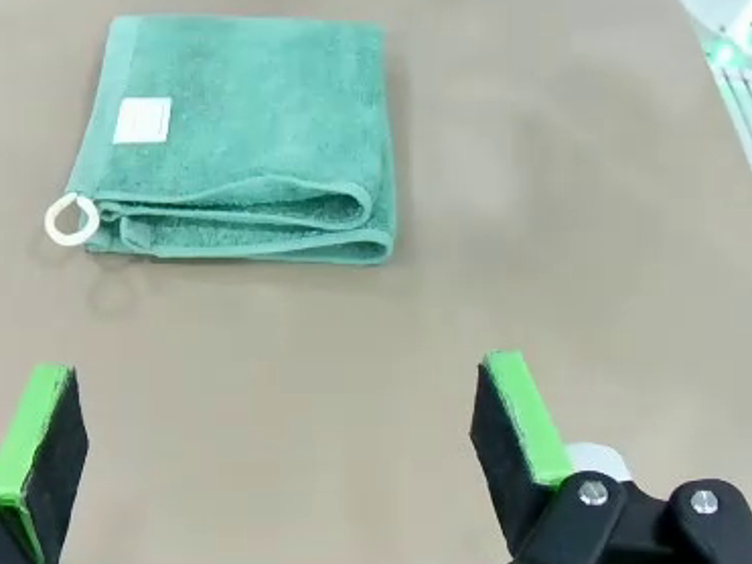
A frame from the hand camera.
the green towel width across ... 0.182m
